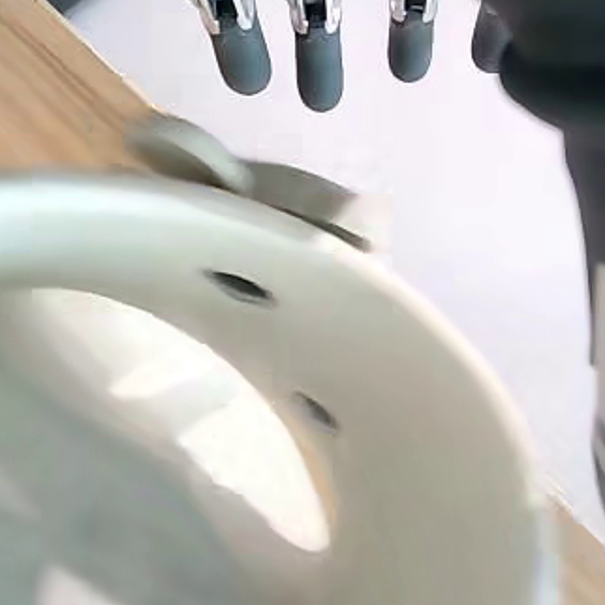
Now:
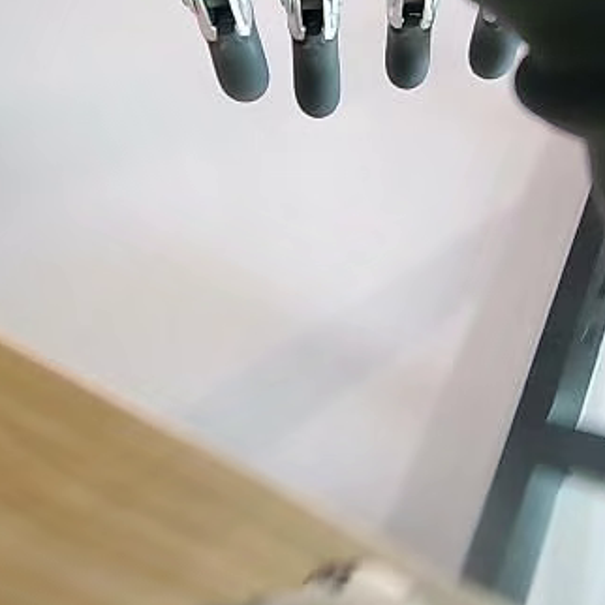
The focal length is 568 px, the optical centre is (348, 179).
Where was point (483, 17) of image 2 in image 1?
on the gripper
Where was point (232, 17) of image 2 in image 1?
on the gripper
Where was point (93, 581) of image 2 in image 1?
out of view
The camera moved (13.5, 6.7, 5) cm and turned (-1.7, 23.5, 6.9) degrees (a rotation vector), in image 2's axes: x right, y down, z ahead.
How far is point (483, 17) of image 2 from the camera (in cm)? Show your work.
Same point in image 1: it moves with the camera, so can't triangulate
Estimated depth ≈ 13.9 cm
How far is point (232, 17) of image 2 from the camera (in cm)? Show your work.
Same point in image 1: it moves with the camera, so can't triangulate
Estimated depth ≈ 13.1 cm
